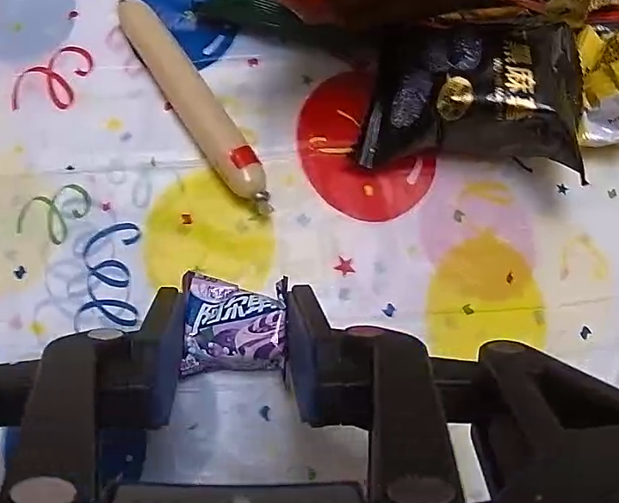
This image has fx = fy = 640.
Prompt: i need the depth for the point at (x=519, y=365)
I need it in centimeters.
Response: 9.7 cm

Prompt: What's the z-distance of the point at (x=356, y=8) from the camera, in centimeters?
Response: 16.6 cm

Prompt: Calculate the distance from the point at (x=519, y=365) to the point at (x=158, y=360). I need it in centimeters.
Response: 5.8 cm

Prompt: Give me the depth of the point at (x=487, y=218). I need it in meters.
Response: 0.192 m

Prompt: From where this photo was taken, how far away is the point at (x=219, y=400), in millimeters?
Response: 164 mm

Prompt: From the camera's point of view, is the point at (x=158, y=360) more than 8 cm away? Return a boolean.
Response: true

